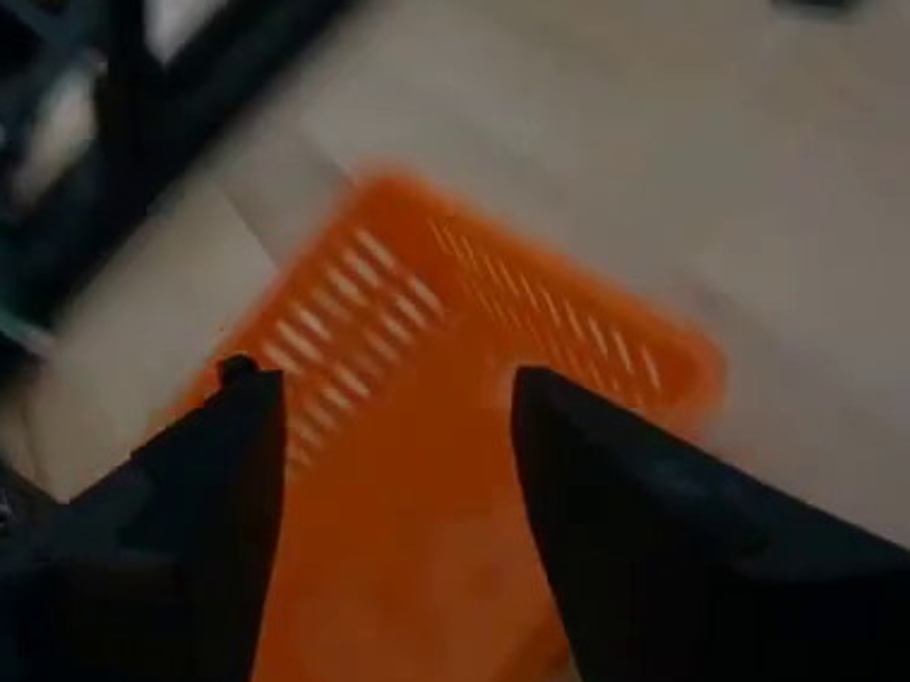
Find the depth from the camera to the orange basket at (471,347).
24.3 centimetres
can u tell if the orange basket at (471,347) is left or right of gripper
right
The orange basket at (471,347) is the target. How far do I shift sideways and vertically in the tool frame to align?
2.9 centimetres to the right and 5.0 centimetres down
